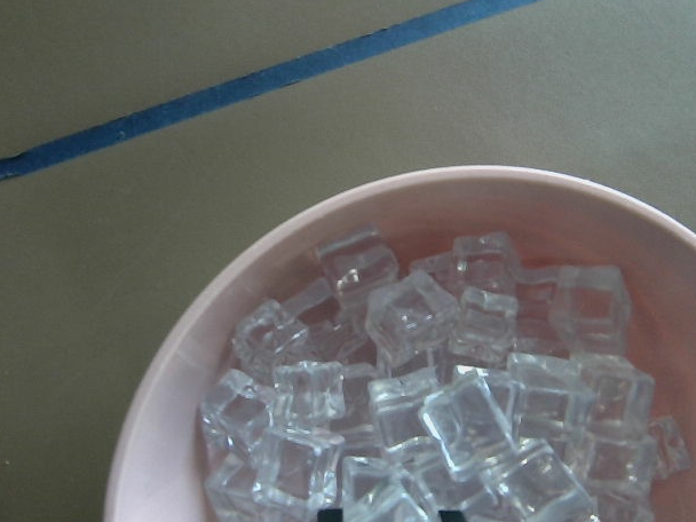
Prompt: What is the depth value of pixel column 40, row 390? Use millimeters.
Response: 231

Prompt: How far away does pixel column 9, row 309 sit from the point where this was shot? Use millimeters.
Response: 230

Prompt: What's the z-distance of pixel column 28, row 14 from the camera? Use millimeters.
Response: 229

Prompt: If you measured straight from pixel column 28, row 14 to pixel column 687, row 133 with a ruler, what would you get? Use millimeters.
Response: 302

Prompt: Distance of pixel column 282, row 395 from the lens? Use millimeters.
Response: 181

Prompt: What's the camera's distance to pixel column 687, row 133? Use millimeters.
Response: 246

Prompt: Identify whichever of pixel column 657, row 293 and pixel column 493, row 17 lies farther from the camera.
Response: pixel column 493, row 17

Prompt: Find the real distance, not the image one, between pixel column 282, row 395 and pixel column 493, row 17. Use millimeters.
Response: 189

